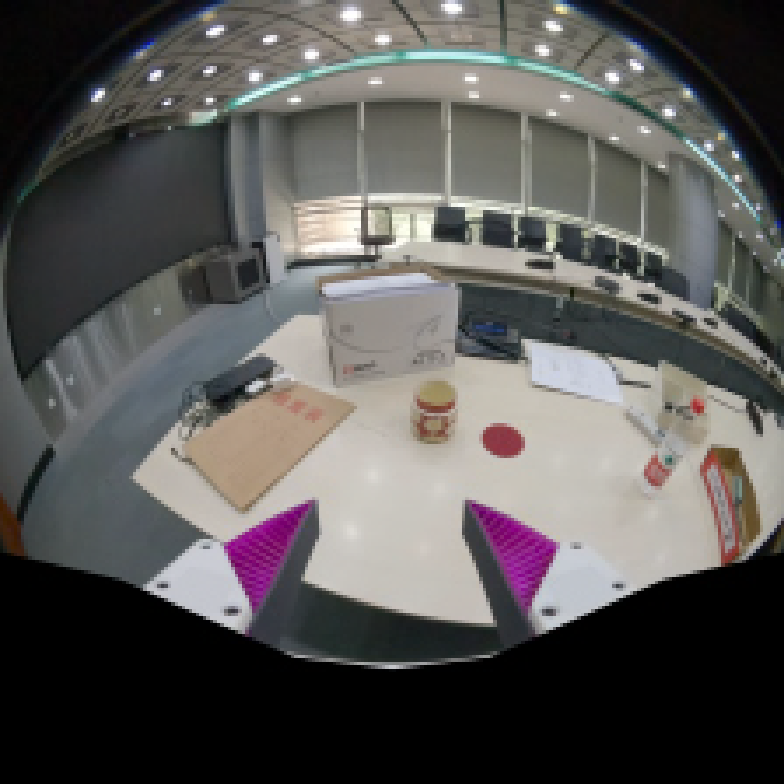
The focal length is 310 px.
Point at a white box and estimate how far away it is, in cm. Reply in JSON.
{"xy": [390, 323], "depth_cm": 67.6}
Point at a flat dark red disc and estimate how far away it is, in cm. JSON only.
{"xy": [502, 442], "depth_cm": 58.3}
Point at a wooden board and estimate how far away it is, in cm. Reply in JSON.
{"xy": [267, 442], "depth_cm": 58.1}
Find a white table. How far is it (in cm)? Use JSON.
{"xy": [369, 491], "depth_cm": 50.0}
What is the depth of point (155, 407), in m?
1.801
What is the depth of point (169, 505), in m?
0.438
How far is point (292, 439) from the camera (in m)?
0.592
